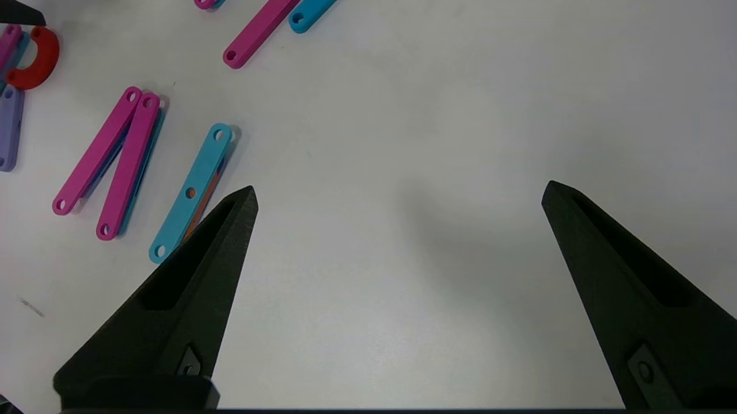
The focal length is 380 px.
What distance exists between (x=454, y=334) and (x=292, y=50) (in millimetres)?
247

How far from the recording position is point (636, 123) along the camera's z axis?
0.23 meters

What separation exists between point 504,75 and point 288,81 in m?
0.16

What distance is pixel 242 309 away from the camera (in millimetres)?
271

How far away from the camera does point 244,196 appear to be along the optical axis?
11.9 cm

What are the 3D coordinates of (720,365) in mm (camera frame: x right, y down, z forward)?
(62, 27, 66)

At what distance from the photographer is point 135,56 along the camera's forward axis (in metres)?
0.35

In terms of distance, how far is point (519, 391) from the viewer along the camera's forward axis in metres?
0.22

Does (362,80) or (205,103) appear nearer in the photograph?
(362,80)

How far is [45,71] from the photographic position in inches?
14.46

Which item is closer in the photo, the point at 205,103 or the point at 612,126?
the point at 612,126

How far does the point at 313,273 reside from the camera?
10.31 inches

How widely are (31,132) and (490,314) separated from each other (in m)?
0.45

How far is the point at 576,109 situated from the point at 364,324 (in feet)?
0.64

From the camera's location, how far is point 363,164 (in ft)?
0.88

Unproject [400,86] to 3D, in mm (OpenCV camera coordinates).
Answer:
(21, -91, 272)

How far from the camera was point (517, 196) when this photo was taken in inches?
9.35

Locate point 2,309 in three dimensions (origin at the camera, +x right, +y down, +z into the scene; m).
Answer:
(-0.329, 0.087, 0.332)

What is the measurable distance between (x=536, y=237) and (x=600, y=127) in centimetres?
8.0

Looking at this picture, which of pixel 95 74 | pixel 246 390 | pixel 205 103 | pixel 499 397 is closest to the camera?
pixel 499 397

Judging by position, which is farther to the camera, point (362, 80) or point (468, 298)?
point (362, 80)

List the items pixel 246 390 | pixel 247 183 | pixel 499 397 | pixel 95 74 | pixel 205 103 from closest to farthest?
pixel 499 397, pixel 246 390, pixel 247 183, pixel 205 103, pixel 95 74

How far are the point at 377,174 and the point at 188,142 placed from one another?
167 mm
